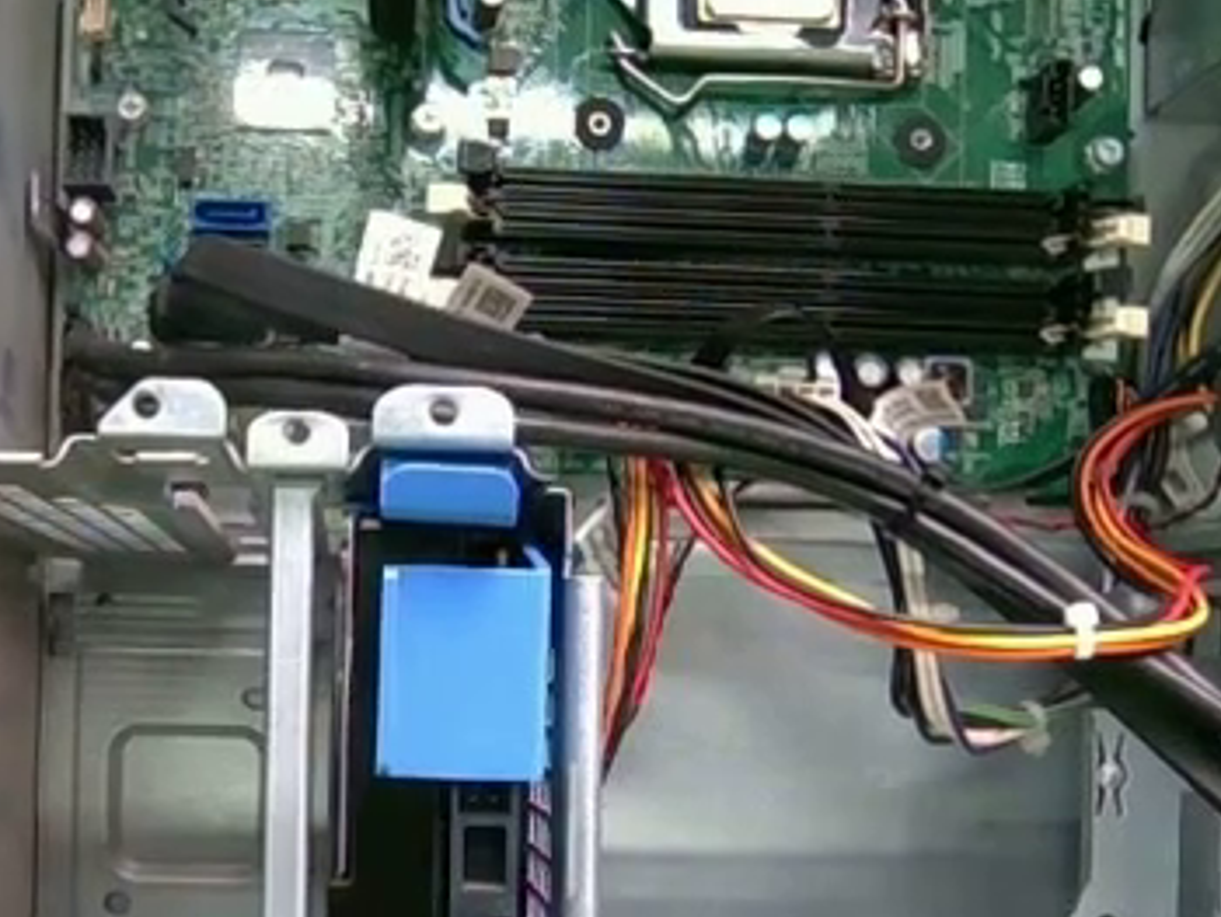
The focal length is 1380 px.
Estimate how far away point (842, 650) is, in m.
0.331
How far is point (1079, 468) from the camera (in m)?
0.288
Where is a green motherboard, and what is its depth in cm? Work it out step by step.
Position in the image: (238, 81)
Edges: (71, 74), (1128, 74)
Size in the image = 1128 - 71 = 1057 px
Actual size ≈ 24.4 cm
Distance from the camera = focal length * actual size / size in the image = 1380 * 24.4 / 1057 = 31.9 cm
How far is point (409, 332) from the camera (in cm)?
23.9
